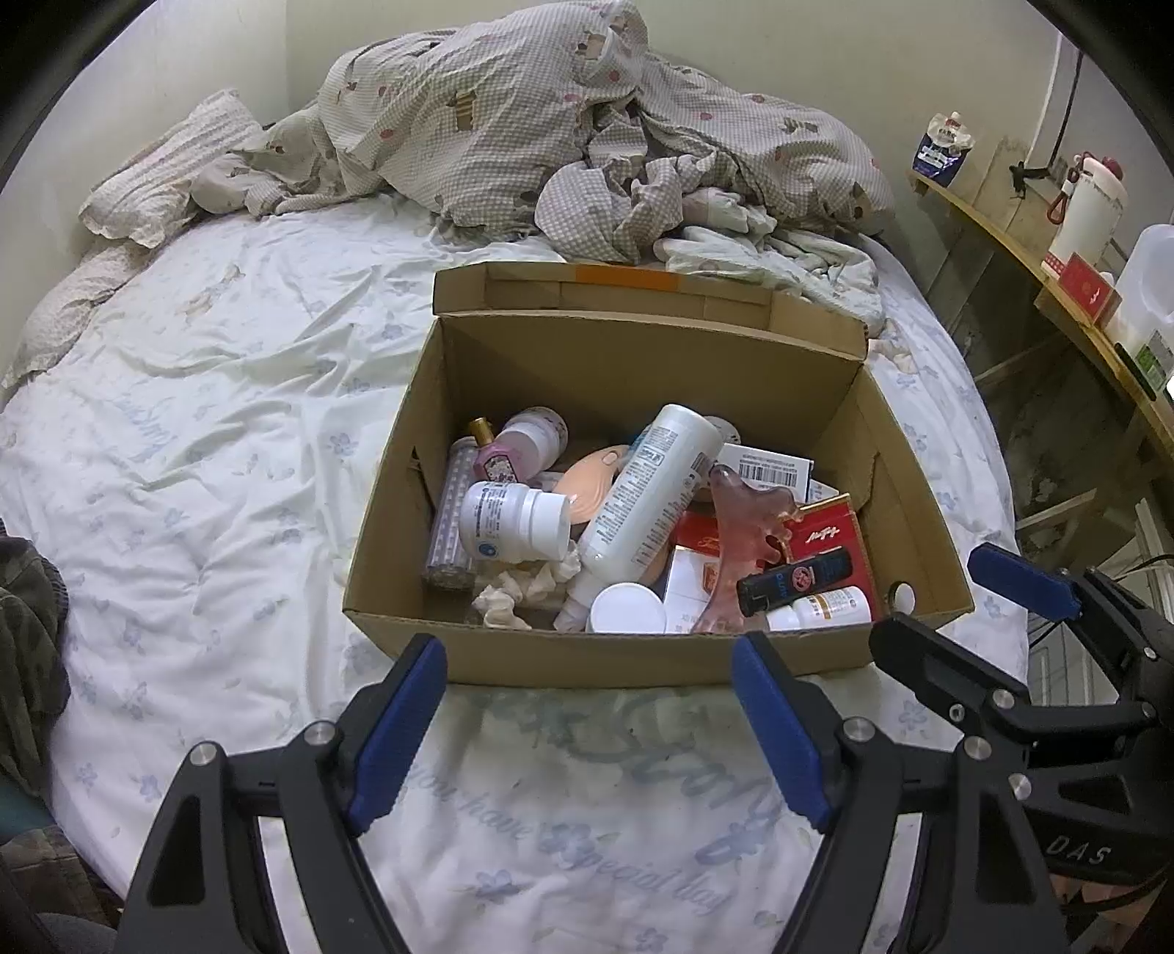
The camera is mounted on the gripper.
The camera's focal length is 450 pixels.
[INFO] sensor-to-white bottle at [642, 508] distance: 0.22 meters
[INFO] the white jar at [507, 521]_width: 0.05 meters
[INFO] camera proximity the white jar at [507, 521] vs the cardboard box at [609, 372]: the white jar
